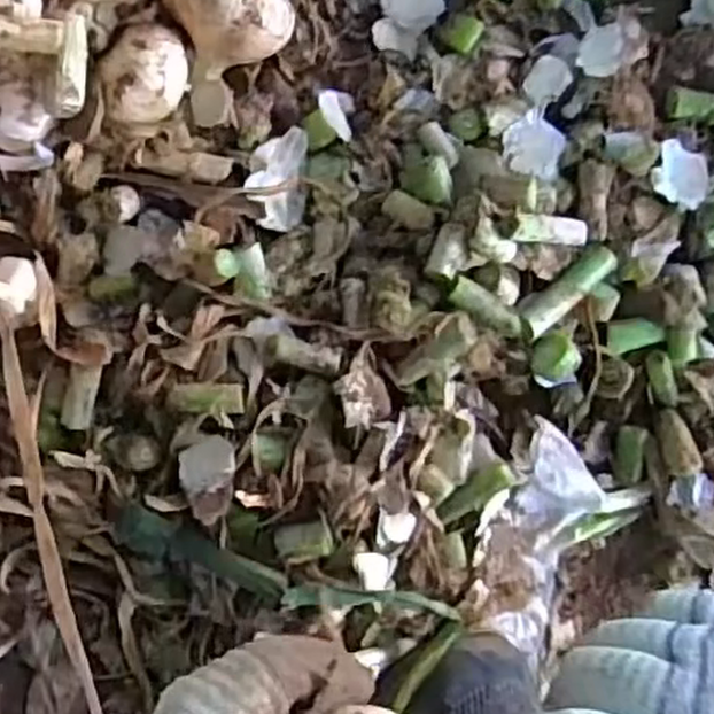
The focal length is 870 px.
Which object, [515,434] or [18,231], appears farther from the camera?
[515,434]

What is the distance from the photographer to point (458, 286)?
1.360ft

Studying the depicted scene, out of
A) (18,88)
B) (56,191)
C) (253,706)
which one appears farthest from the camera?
(56,191)

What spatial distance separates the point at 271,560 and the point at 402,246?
0.16 m

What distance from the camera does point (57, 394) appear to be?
0.41 meters

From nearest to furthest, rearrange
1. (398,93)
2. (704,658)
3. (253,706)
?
1. (253,706)
2. (704,658)
3. (398,93)

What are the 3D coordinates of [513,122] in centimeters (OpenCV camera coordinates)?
(7.8, -11.9, 44.7)

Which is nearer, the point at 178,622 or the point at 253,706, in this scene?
the point at 253,706

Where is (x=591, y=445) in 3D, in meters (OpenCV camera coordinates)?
(0.124, 0.047, 0.481)

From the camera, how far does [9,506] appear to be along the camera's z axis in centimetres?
40.5

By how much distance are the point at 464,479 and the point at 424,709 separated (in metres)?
0.11

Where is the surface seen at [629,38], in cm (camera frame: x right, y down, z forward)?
(13.9, -16.4, 45.9)

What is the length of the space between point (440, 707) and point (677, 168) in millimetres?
293

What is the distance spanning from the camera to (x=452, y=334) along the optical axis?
40.5 centimetres

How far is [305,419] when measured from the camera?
0.40 m

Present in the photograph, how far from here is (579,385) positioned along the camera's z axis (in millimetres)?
465

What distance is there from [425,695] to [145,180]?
0.27m

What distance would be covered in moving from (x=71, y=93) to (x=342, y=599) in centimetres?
25.1

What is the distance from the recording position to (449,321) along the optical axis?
0.41 meters

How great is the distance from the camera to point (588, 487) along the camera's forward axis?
1.495ft

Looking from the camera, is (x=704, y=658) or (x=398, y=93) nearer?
(x=704, y=658)

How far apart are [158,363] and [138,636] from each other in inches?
5.32

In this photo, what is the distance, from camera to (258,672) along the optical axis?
0.610 ft
